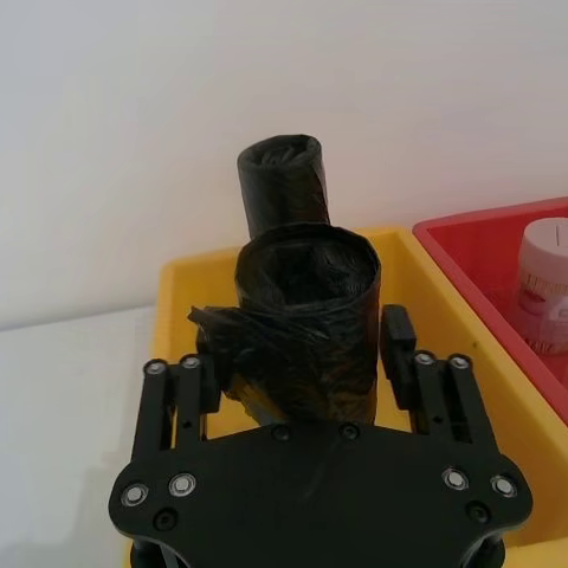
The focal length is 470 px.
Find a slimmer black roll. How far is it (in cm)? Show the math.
Location: (281, 170)
Edge pixels: (241, 191), (325, 175)
Apparent size = √((325 − 241)² + (191 − 175)²) = 86 px
True size ≈ 4.3 cm
Depth = focal length × true size / apparent size = 470 × 4.3 / 86 = 23.5 cm
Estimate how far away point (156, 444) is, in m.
0.13
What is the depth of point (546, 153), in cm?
40.4
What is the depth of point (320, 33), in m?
0.33
